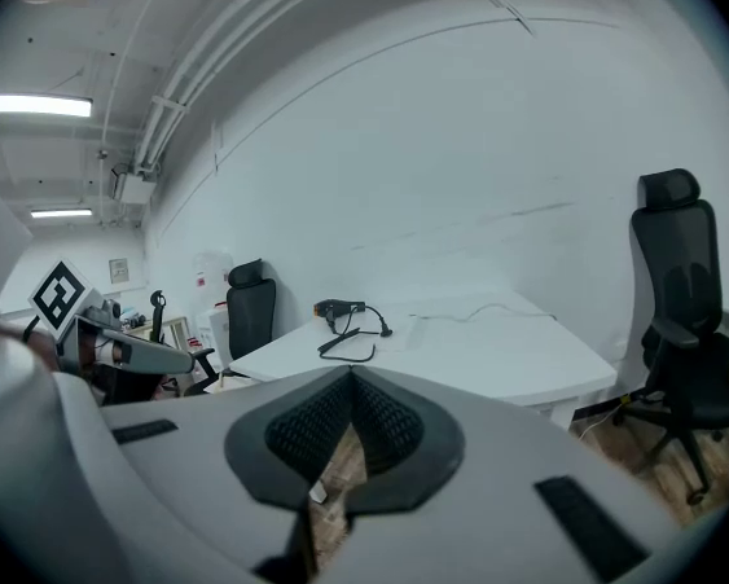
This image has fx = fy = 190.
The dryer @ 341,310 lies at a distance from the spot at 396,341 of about 44.5 cm.
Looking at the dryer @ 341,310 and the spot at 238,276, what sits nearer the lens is the dryer @ 341,310.
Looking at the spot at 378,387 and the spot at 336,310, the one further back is the spot at 336,310.
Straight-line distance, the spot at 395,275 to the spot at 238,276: 107.8 cm.
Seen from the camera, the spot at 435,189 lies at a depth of 75.6 cm.
